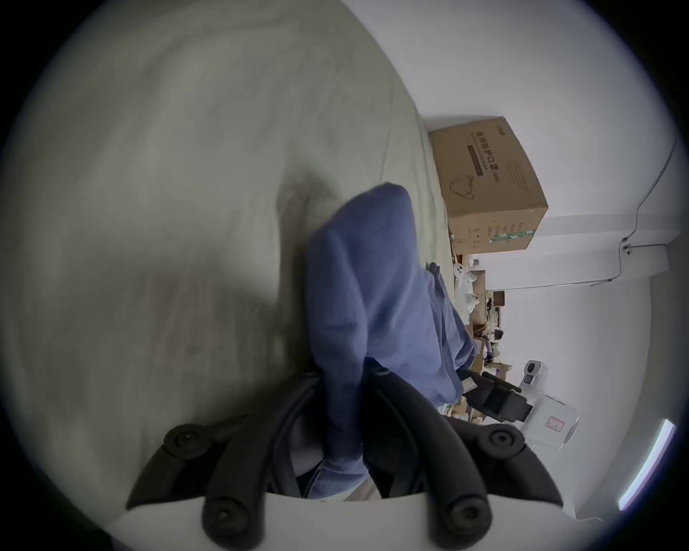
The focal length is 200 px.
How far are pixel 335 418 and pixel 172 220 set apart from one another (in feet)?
0.329

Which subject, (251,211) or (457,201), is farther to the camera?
(457,201)

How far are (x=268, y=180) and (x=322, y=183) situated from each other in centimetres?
4.1

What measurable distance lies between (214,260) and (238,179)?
0.115ft

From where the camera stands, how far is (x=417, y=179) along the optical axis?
1.120 ft

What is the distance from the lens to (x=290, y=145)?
9.6cm

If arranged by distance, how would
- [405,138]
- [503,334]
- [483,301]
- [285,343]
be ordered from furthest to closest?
[503,334]
[483,301]
[405,138]
[285,343]

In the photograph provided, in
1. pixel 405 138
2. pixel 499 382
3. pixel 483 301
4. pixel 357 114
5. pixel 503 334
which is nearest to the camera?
pixel 357 114

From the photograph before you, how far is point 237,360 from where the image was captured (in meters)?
0.067

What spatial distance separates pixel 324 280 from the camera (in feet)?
0.274

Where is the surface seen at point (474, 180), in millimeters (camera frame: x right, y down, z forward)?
(594, -438, 743)

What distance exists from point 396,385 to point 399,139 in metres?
0.357

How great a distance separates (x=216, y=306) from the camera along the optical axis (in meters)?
0.063

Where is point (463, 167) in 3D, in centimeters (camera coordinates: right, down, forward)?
(56.8, -52.5, 78.3)

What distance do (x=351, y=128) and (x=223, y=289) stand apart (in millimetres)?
171

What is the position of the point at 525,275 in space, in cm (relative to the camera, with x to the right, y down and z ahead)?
(274.1, -1.9, 230.1)

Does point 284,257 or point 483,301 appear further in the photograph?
point 483,301

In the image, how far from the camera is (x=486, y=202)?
2.306 feet

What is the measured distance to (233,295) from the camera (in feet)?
0.228

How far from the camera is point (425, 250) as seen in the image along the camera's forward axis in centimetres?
31.6

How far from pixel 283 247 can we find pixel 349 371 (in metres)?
0.062

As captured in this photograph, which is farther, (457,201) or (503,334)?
(503,334)

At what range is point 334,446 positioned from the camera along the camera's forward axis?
7.5 centimetres
